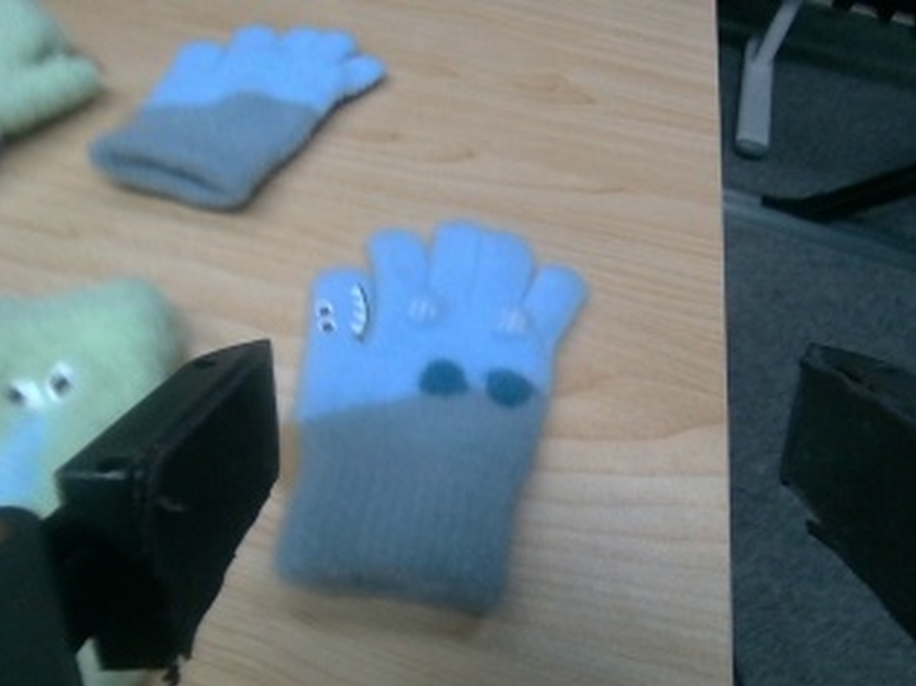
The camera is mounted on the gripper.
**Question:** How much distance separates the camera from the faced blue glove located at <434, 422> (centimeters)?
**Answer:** 17.4 centimeters

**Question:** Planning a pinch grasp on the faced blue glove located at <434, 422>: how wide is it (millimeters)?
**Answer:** 70 millimeters

